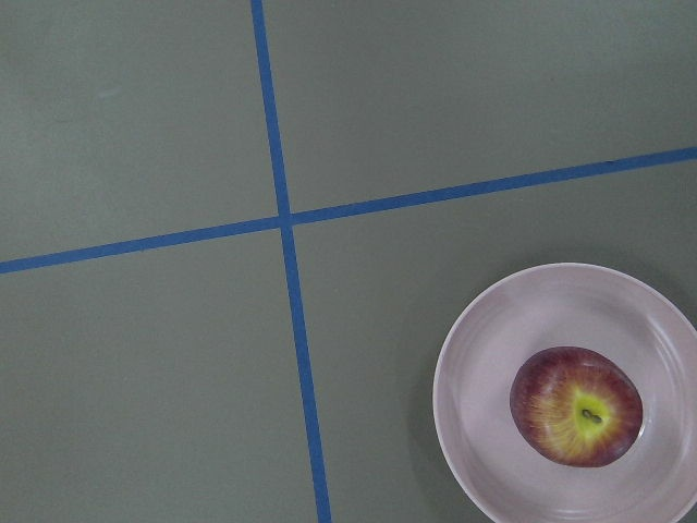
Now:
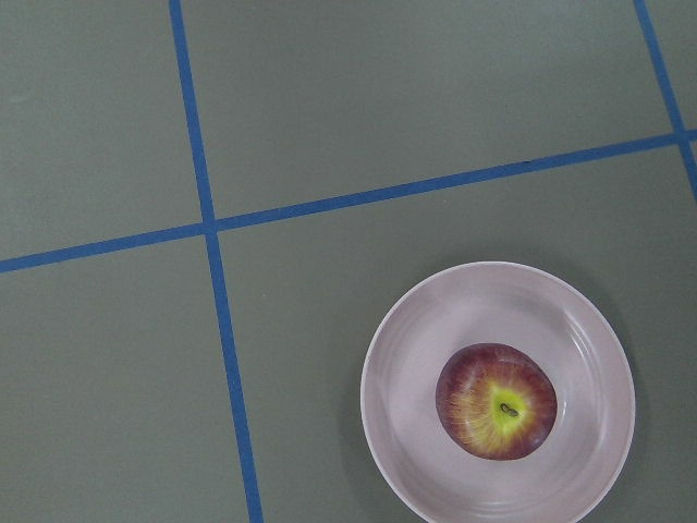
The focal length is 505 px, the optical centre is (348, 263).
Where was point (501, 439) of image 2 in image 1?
[583, 445]
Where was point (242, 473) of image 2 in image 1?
[311, 464]
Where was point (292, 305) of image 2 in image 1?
[364, 300]
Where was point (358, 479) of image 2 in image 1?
[427, 478]
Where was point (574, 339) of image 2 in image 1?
[657, 346]
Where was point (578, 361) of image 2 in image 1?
[661, 369]
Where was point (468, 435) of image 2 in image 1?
[548, 439]
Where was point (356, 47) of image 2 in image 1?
[435, 44]
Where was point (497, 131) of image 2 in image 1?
[578, 130]
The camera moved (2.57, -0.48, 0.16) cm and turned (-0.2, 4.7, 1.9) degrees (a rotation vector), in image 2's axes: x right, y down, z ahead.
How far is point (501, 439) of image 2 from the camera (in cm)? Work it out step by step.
Same point in image 1: (583, 445)
Lens distortion: small
Without the rotation = (583, 445) rotated by (0.2, -4.7, -1.9) degrees = (540, 430)
Disparity in x = 540 - 501 = 39 px
Pixels from centre = 540 - 348 = 192 px
Depth = (focal length · move right - pixels from centre · move ahead) / disparity = (505 · 2.57 - 192 · 0.16) / 39 = (1297.85 - 30.72) / 39 = 1267.13 / 39 = 32.5 cm
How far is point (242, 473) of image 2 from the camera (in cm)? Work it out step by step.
Same point in image 1: (311, 464)
Lens distortion: small
Without the rotation = (311, 464) rotated by (0.2, -4.7, -1.9) degrees = (276, 466)
Disparity in x = 276 - 242 = 34 px
Pixels from centre = 276 - 348 = -72 px
Depth = (focal length · move right - pixels from centre · move ahead) / disparity = (505 · 2.57 - (-72) · 0.16) / 34 = (1297.85 - (-11.52)) / 34 = 1309.37 / 34 = 38.5 cm
